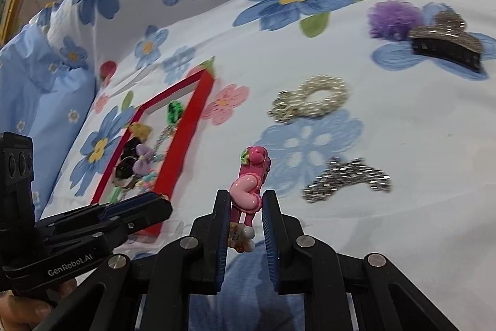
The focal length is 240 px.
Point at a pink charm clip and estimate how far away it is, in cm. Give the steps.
Position in the image: (246, 200)
Edges: (235, 249), (256, 146)
Apparent size = sqrt((256 - 235)^2 + (249 - 146)^2) = 105 px
Real size: about 5.9 cm
Distance from the camera = focal length * real size / apparent size = 240 * 5.9 / 105 = 13.5 cm
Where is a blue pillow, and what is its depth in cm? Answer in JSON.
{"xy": [53, 103], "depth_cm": 67.3}
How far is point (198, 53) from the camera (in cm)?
50.2
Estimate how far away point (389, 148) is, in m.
0.171
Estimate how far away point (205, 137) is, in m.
0.323
